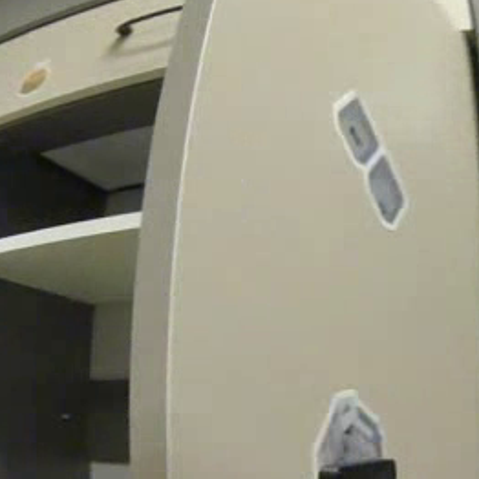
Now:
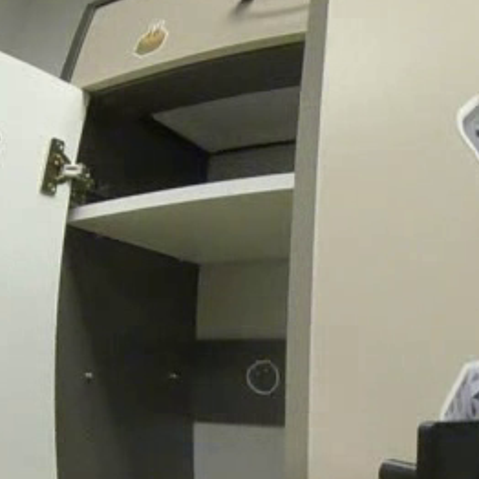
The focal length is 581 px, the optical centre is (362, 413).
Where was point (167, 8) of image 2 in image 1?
[52, 46]
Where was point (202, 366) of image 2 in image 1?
[95, 406]
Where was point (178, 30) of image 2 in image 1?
[59, 68]
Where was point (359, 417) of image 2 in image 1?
moved
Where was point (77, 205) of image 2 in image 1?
out of view
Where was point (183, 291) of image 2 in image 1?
[78, 332]
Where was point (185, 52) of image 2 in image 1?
[64, 90]
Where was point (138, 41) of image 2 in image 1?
[22, 80]
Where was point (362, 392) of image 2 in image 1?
moved
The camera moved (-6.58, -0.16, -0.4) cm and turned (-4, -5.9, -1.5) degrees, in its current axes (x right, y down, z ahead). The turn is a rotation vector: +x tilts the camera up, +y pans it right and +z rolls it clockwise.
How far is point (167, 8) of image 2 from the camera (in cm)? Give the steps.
Match in image 1: (52, 46)
Lens distortion: too large to triangulate
Estimated depth ≈ 42.6 cm
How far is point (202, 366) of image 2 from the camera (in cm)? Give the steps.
Match in image 1: (95, 406)
Lens distortion: too large to triangulate
Estimated depth ≈ 75.2 cm
